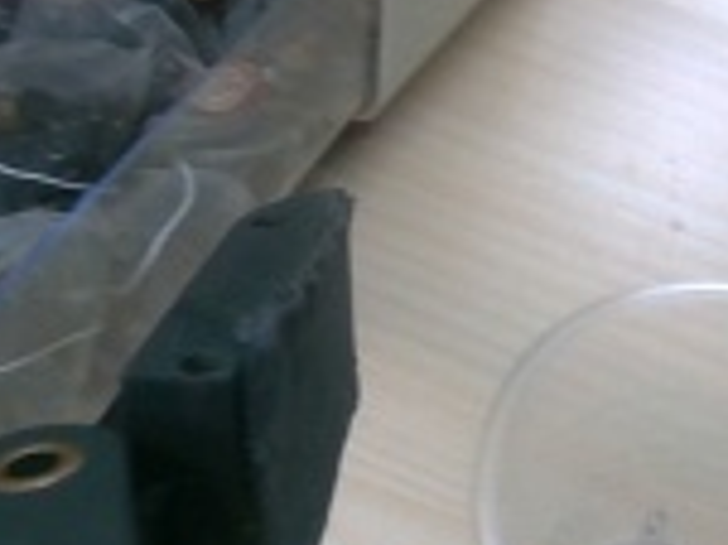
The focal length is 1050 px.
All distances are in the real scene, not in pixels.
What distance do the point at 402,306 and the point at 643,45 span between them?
14.2 cm

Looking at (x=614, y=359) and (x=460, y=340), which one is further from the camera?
(x=460, y=340)

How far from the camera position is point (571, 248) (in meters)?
0.275

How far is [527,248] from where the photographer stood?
27.4 cm

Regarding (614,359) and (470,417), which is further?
(470,417)

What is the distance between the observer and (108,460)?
69 mm

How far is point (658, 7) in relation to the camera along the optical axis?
355mm

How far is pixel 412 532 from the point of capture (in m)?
0.220

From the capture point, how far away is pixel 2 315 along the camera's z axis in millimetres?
181

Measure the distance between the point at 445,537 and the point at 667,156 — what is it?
0.463 feet

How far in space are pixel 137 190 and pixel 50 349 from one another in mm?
32

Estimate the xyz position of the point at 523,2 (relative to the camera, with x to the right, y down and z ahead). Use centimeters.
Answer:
(5.5, -9.3, 35.3)

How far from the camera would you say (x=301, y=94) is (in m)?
0.243

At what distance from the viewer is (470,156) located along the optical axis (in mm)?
298

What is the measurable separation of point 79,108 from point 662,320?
0.130 metres

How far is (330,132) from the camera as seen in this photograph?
266mm

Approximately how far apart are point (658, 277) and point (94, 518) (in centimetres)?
22.5

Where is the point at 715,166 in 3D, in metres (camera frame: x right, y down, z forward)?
(0.105, -0.031, 0.300)

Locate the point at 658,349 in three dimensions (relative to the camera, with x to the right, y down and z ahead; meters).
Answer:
(0.042, 0.011, 0.146)

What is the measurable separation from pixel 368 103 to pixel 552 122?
0.063 meters
